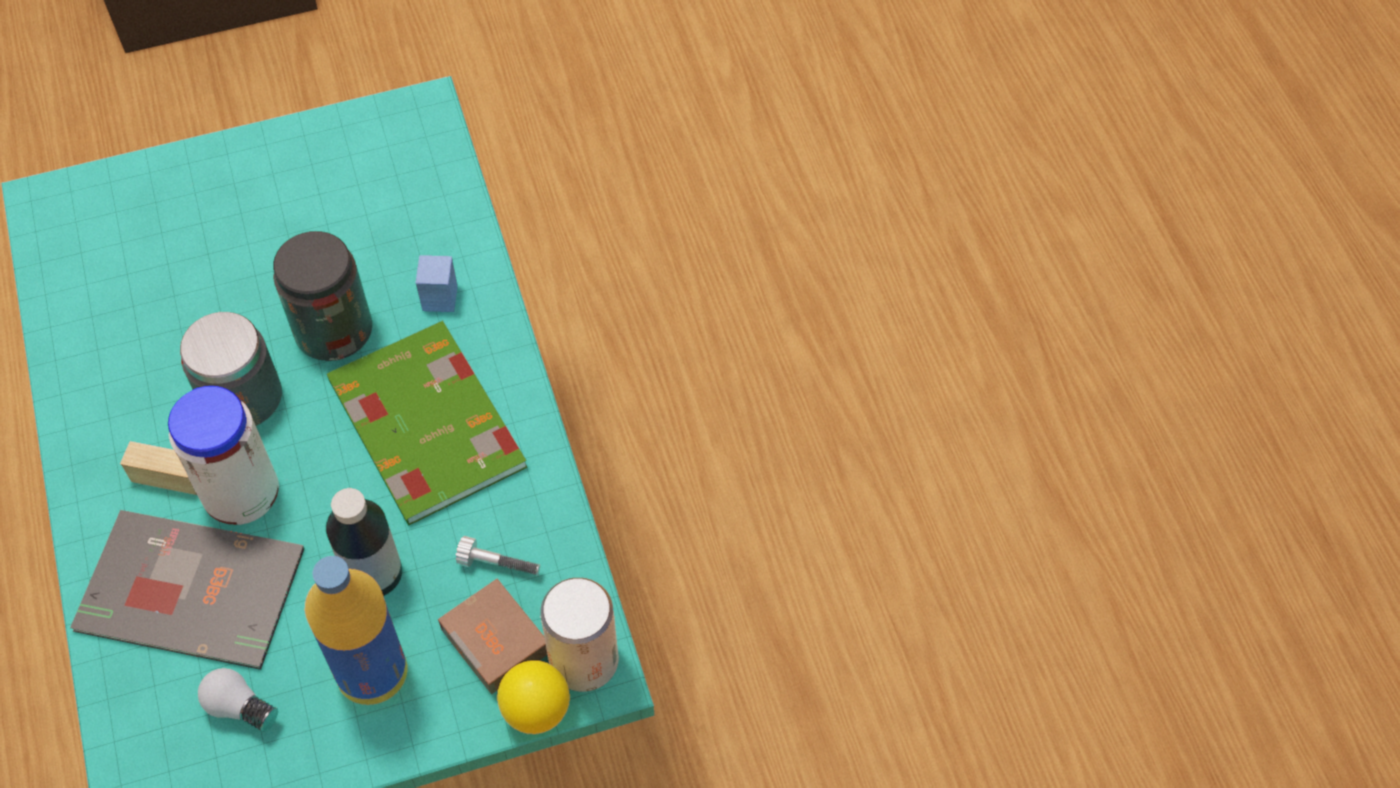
So how far away from us is the block at pixel (x=155, y=468) in this picture?
[A] 4.72 m
[B] 1.08 m
[C] 1.77 m
[D] 2.89 m
C
Report the depth value at the bulb at pixel (x=234, y=699).
[A] 1.64 m
[B] 1.06 m
A
Between the bottle at pixel (x=355, y=632) and point (x=381, y=214), what's closest to the camera?
[A] point (x=381, y=214)
[B] the bottle at pixel (x=355, y=632)
B
